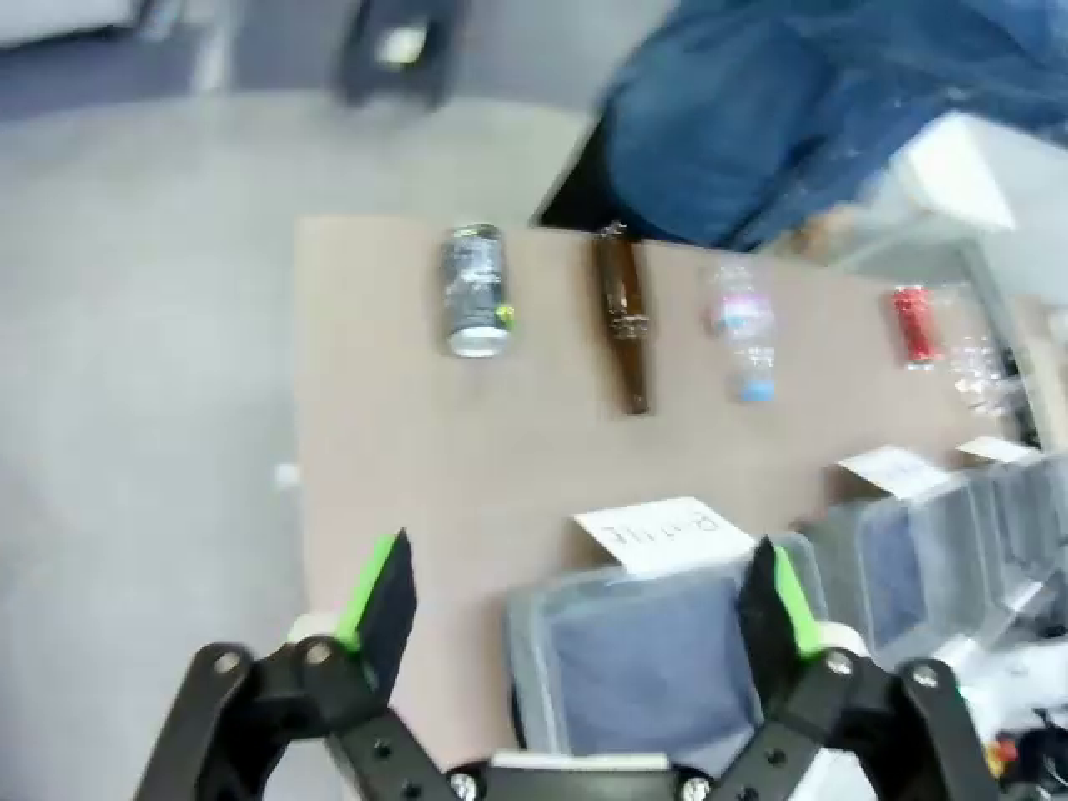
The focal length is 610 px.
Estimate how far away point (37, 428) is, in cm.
108.6
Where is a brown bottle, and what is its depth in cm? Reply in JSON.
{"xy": [624, 319], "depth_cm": 56.6}
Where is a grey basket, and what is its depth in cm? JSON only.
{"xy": [643, 643], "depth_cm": 51.3}
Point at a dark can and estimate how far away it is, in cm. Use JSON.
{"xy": [474, 292], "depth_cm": 50.9}
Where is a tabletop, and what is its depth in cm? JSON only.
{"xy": [418, 453], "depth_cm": 49.7}
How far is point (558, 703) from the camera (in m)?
0.460
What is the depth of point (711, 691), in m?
0.523
